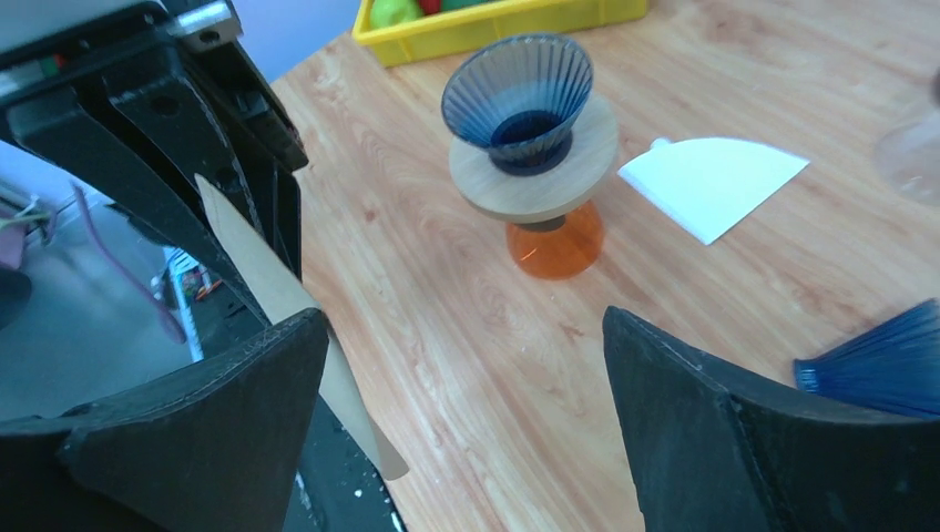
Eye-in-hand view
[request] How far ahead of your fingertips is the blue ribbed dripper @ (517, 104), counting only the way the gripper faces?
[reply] Around 9 inches
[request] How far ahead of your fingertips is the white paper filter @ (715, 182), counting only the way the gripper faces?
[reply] Around 10 inches
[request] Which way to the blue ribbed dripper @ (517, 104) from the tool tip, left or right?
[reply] Right
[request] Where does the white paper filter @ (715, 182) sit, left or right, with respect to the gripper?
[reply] Right
